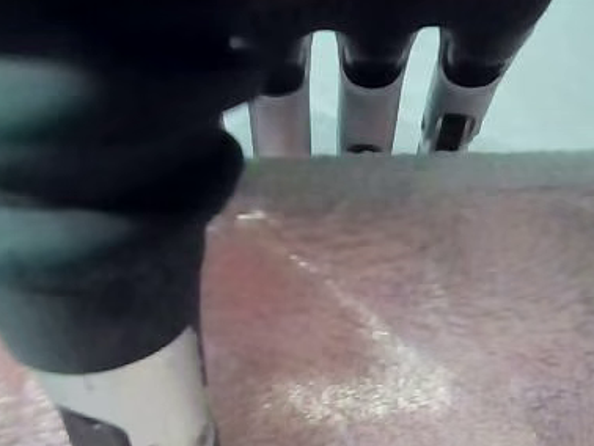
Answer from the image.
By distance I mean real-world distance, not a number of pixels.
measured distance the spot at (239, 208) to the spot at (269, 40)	57 millimeters
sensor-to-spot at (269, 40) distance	71 millimeters
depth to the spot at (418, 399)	123 millimeters
